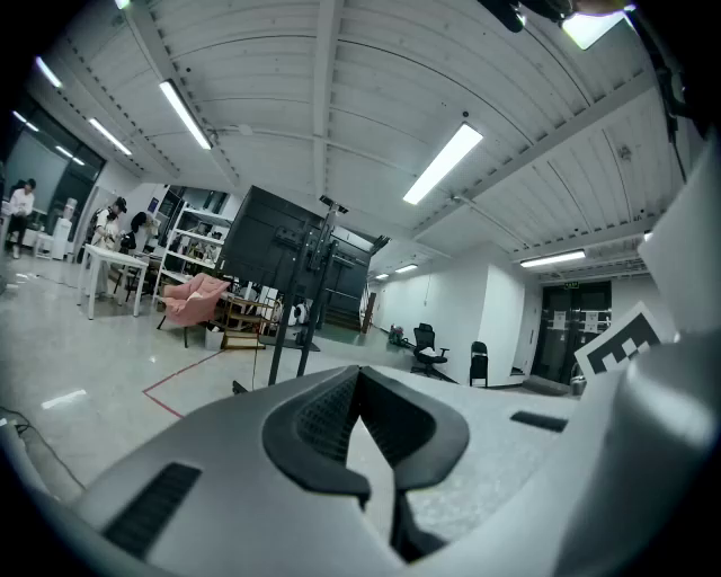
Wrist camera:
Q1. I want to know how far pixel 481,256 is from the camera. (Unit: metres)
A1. 3.04 m or so.

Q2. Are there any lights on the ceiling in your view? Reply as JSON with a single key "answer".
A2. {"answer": "yes"}

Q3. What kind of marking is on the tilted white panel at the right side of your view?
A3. It has a bold black-and-white blocky pattern, like a fiducial marker.

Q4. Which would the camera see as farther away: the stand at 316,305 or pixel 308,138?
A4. Farther: pixel 308,138

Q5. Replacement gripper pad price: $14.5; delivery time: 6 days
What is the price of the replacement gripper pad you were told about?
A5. The replacement gripper pad costs $14.5.

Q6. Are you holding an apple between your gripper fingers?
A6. No, there is no apple between my gripper fingers.

